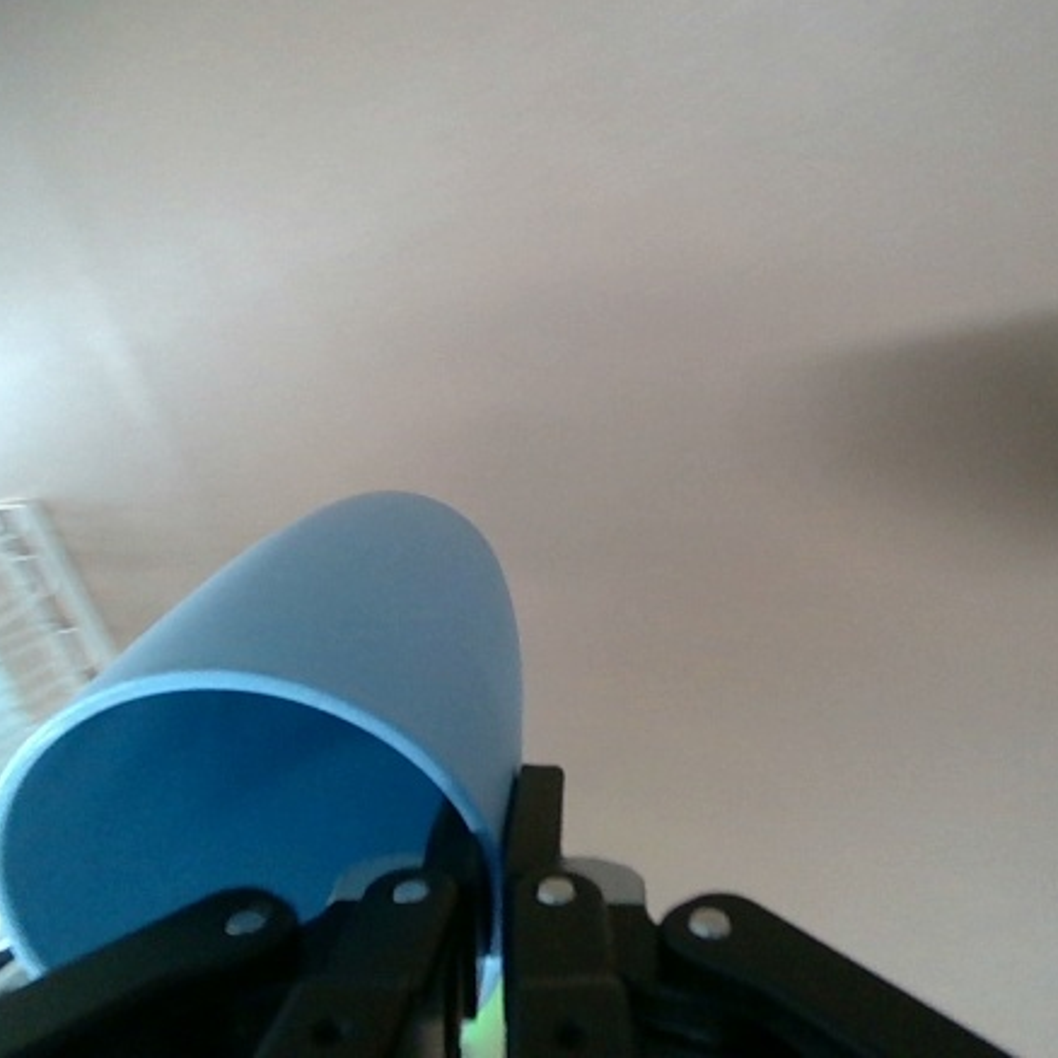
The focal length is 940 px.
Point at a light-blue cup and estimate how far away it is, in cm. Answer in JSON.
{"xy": [281, 742], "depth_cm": 20.3}
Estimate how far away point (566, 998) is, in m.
0.09
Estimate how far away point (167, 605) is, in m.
0.82
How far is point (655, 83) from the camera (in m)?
0.33
